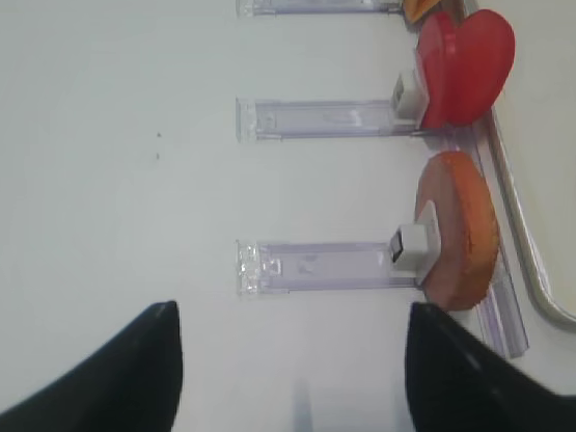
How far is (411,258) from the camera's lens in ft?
1.08

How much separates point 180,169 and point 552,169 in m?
0.29

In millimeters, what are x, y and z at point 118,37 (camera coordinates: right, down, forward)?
(-151, -159, 454)

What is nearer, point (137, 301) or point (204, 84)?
point (137, 301)

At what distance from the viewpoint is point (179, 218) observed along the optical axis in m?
0.38

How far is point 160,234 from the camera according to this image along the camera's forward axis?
370mm

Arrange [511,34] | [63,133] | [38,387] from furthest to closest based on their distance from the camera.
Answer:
[63,133]
[511,34]
[38,387]

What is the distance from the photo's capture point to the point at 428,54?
37.7cm

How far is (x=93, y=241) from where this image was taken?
0.37 meters

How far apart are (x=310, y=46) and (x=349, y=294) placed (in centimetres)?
23.2

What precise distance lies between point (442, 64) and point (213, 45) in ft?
0.67

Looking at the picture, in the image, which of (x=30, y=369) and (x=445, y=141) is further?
(x=445, y=141)

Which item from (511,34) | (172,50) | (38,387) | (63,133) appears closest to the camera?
(38,387)

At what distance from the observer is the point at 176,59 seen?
444 mm

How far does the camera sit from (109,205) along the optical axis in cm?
38.0

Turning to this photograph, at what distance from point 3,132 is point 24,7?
141 millimetres

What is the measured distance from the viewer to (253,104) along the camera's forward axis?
0.42 m

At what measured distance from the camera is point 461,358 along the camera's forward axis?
9.0 centimetres

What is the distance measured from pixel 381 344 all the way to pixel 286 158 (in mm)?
158

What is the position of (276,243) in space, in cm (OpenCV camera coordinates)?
(-0.8, 2.0, 36.8)

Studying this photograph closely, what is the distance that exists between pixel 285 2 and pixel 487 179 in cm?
24.8

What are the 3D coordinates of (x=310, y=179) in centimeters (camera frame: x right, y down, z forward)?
(1.8, -2.9, 39.3)
